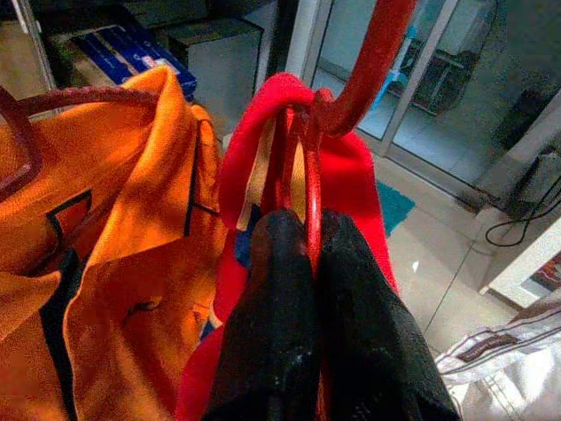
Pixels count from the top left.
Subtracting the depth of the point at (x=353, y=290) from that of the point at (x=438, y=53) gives 1.204 meters.
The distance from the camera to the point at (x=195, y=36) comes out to 1.127 meters.
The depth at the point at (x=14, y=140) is 0.172 meters.
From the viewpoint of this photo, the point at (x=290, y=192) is 0.119 meters away.
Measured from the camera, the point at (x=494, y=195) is 1.131 meters away.
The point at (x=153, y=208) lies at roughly 0.236 meters from the camera.
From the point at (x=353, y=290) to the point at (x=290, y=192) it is 0.059 meters.
